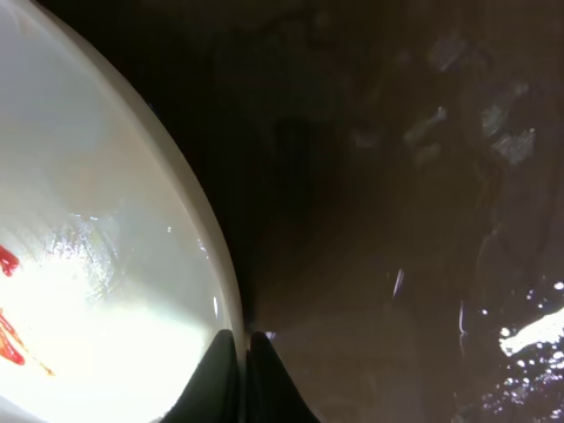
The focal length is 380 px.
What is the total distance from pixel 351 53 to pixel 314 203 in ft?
0.105

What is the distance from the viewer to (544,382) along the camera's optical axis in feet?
0.306

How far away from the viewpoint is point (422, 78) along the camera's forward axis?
0.240 ft

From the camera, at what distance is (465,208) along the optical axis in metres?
0.081

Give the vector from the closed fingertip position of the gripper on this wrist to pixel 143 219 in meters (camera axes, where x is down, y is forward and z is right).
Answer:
(-0.032, 0.003, -0.026)

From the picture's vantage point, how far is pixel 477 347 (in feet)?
0.306

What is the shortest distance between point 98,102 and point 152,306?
0.194 feet

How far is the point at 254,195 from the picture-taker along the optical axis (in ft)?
0.294

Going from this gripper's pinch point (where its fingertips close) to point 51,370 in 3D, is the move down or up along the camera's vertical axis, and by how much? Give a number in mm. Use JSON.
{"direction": "down", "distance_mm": 27}

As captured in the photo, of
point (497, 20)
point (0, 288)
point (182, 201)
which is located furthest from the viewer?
point (0, 288)

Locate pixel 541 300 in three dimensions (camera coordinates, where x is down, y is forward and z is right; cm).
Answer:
(1.9, 8.6, 5.4)

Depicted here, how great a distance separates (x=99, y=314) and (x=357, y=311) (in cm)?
8.0

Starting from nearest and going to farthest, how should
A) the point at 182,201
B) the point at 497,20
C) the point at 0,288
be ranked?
1. the point at 497,20
2. the point at 182,201
3. the point at 0,288

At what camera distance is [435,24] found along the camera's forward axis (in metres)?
0.069

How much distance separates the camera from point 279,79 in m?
0.078

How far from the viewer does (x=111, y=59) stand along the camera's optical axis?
0.272ft

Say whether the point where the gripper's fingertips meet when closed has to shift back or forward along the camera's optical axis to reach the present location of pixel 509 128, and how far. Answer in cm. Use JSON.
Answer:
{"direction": "back", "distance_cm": 2.0}

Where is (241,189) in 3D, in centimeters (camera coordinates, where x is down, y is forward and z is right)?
(-0.5, 9.0, -1.0)

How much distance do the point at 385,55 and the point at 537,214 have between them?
4.3 cm

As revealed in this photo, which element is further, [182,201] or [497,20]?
[182,201]

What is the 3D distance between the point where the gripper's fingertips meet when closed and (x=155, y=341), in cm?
3.6

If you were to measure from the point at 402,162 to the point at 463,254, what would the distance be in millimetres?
24

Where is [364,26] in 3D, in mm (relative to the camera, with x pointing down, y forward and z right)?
(-34, 71, 15)

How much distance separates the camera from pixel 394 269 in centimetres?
9.0

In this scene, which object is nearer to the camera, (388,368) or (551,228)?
(551,228)

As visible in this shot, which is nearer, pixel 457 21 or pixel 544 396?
pixel 457 21

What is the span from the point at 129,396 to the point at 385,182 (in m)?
0.115
